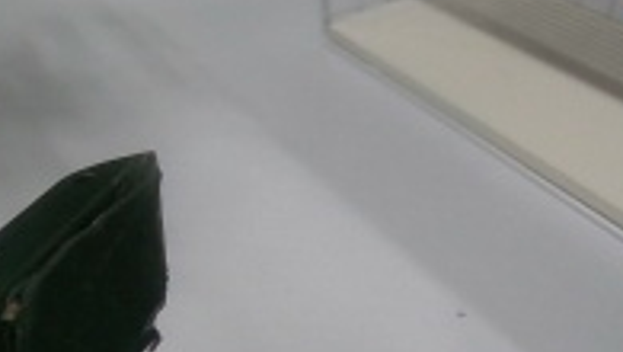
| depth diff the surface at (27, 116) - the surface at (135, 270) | 33 centimeters |
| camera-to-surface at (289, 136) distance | 39 centimeters |
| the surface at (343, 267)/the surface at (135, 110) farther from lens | the surface at (135, 110) |
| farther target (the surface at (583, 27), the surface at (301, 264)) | the surface at (583, 27) |
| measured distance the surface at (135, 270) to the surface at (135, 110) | 34 centimeters |
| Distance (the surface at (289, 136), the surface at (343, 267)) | 10 centimeters |
